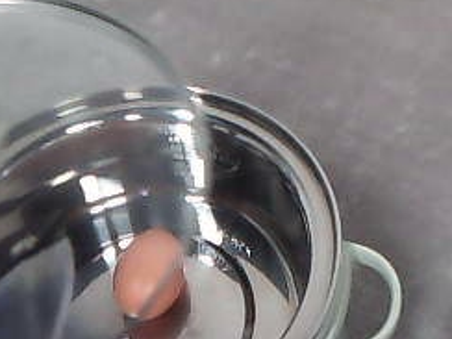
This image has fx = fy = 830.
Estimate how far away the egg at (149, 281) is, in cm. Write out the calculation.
Real span ≈ 5.3 cm
Edge pixels: (149, 230), (149, 319)
Span in pixels = 319 - 230 = 89 px
Depth = focal length × real span / span in pixels = 830 × 5.3 / 89 = 49.4 cm
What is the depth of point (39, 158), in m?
0.513
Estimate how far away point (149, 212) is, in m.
0.556
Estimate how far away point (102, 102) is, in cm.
52.0
